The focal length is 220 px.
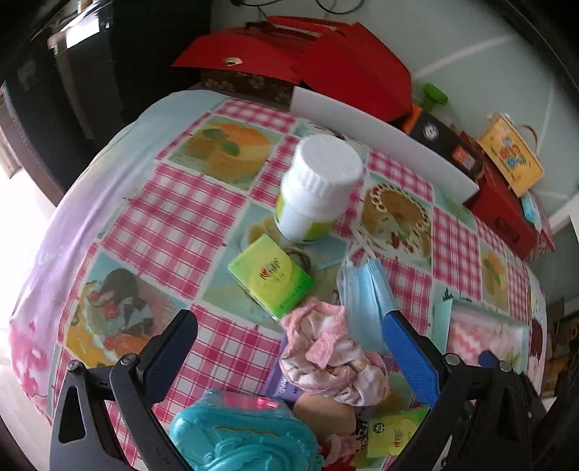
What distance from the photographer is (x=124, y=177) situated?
0.207 metres

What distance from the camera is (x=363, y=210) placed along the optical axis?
255 mm

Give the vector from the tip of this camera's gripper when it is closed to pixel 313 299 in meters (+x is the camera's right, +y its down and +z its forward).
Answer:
(0.022, 0.008, 0.051)

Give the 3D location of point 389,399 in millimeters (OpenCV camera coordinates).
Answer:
(102, 150, 168)

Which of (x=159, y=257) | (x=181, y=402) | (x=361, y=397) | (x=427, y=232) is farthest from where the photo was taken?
(x=427, y=232)

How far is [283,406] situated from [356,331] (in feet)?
0.285

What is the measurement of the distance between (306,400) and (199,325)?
0.353 feet

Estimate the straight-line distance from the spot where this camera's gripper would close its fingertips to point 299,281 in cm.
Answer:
5.5

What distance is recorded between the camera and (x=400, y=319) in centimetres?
9.3

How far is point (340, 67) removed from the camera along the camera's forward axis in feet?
0.853

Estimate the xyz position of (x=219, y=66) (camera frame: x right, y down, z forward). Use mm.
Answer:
(-136, -362, 314)

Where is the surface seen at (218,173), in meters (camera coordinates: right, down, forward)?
(-0.080, -0.087, 0.235)

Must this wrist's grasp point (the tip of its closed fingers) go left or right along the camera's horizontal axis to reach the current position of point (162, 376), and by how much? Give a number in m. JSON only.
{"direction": "left", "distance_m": 0.048}

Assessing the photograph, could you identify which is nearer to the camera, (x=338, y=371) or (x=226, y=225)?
(x=338, y=371)

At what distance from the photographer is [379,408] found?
0.163 m

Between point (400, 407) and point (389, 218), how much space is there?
22.2 cm

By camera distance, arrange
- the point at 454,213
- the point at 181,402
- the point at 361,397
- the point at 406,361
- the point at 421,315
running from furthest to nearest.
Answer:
the point at 454,213, the point at 421,315, the point at 181,402, the point at 361,397, the point at 406,361

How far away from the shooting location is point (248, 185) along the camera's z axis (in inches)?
9.34

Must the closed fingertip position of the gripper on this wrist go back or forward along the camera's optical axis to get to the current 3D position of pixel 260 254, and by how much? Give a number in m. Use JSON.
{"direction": "forward", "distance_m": 0.055}

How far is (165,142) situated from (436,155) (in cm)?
43.2

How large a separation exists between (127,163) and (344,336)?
0.309m

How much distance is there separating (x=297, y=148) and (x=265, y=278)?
4.05 inches

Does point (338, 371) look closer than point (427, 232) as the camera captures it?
Yes

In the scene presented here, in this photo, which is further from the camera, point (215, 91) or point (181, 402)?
point (215, 91)

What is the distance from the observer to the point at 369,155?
296 millimetres

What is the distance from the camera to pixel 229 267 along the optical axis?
0.178m

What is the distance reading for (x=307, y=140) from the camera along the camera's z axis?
0.474ft
